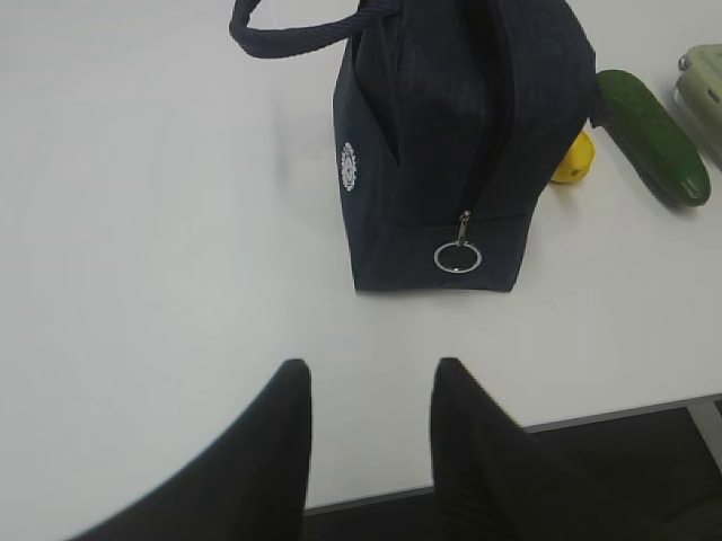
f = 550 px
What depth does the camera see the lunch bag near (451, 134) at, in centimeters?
30.3 cm

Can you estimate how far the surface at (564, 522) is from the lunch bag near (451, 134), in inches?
10.2 in

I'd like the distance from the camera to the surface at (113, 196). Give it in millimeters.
461 mm

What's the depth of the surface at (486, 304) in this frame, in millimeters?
422 mm

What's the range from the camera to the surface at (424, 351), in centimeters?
39.6 cm

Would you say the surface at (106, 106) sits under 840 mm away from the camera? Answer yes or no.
yes

